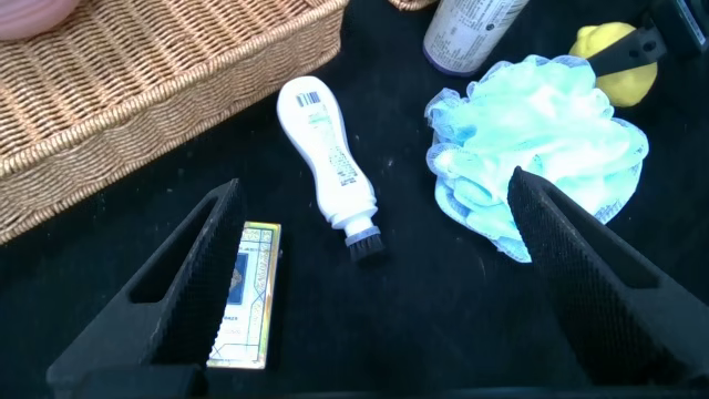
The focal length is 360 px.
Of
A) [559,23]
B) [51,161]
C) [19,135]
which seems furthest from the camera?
[559,23]

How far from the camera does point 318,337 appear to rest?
0.830 feet

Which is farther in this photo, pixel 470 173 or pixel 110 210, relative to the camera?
pixel 110 210

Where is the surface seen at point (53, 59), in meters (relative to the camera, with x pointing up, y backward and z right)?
(0.109, -0.279, -0.232)

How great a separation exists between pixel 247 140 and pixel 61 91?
14.3 centimetres

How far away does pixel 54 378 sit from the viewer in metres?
0.059

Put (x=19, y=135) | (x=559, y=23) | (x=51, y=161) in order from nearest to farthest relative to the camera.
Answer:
(x=51, y=161) < (x=19, y=135) < (x=559, y=23)

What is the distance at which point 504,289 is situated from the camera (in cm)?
28.5

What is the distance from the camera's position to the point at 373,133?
316mm

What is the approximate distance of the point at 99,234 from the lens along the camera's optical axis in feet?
0.838

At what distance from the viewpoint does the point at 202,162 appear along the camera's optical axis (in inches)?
11.20

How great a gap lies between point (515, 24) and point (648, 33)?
13.4cm

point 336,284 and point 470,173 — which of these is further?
point 336,284

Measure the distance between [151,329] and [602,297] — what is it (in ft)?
0.307

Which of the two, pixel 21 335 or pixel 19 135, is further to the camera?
pixel 19 135

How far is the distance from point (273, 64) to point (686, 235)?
403 millimetres

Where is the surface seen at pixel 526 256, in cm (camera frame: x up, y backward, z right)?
(-4.4, -26.6, 13.3)

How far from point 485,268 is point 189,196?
0.240m

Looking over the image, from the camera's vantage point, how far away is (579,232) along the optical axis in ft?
0.307

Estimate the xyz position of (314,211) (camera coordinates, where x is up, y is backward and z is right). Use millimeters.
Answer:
(-10, -285, -27)

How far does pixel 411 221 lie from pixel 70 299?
251 millimetres

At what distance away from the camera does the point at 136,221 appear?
263 millimetres

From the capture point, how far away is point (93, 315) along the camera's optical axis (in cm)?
23.8
